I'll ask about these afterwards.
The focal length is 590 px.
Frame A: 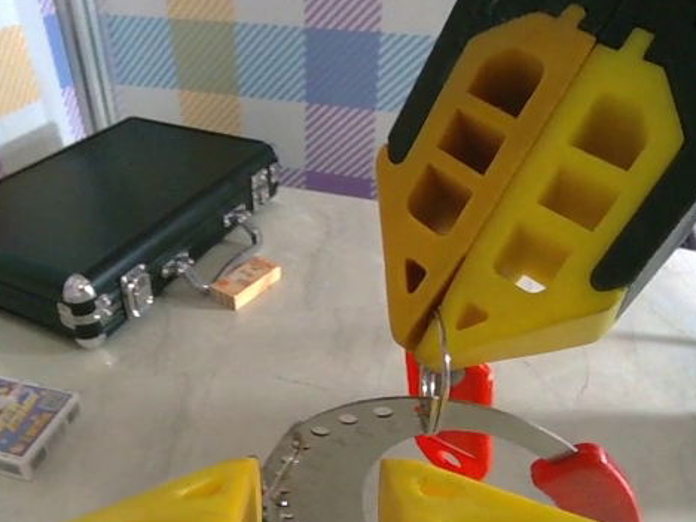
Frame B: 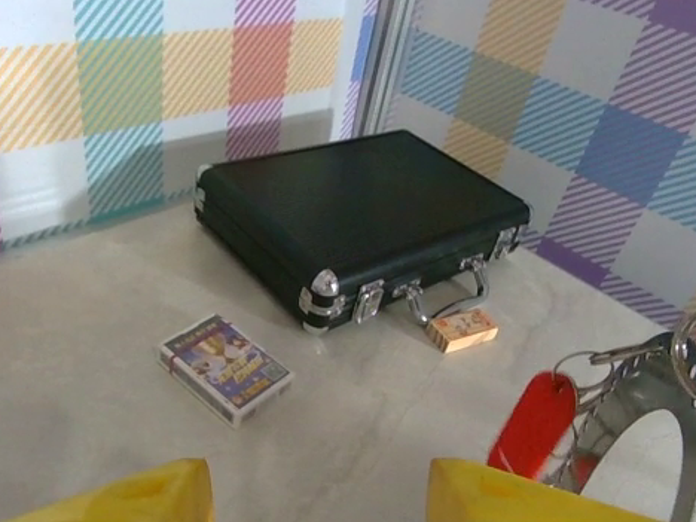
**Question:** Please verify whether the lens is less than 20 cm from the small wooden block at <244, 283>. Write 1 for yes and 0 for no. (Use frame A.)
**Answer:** 0

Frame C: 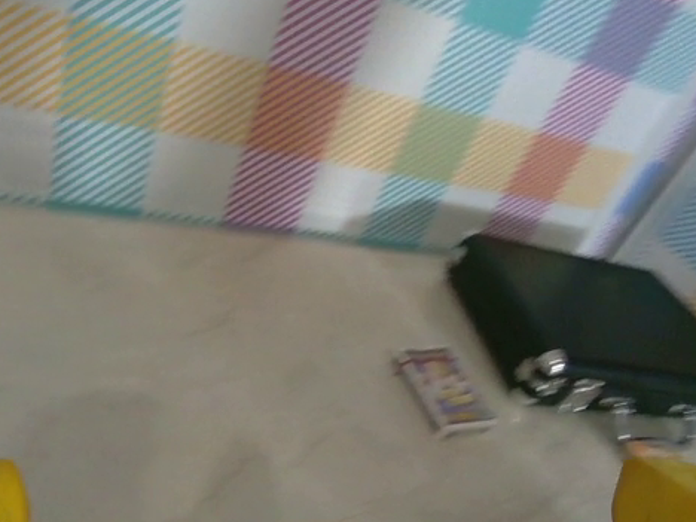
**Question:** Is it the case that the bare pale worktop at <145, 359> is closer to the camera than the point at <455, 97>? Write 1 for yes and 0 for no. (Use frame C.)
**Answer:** 1

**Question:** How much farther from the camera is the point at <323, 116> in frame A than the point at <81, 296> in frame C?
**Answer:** 26.3 cm.

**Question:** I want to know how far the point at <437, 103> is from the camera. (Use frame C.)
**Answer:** 64.0 cm.

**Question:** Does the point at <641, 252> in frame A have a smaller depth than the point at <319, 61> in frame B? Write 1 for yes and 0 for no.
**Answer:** 1

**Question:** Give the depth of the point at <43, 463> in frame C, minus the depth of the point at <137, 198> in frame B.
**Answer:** -28.9 cm.

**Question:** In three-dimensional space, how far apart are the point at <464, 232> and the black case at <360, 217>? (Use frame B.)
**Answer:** 10.3 cm.

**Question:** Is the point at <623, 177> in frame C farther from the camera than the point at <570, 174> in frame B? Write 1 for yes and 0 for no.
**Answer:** 1

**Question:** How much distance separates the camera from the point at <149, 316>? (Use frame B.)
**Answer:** 47.3 cm.

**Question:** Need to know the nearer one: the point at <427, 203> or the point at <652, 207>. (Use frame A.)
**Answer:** The point at <652, 207>.

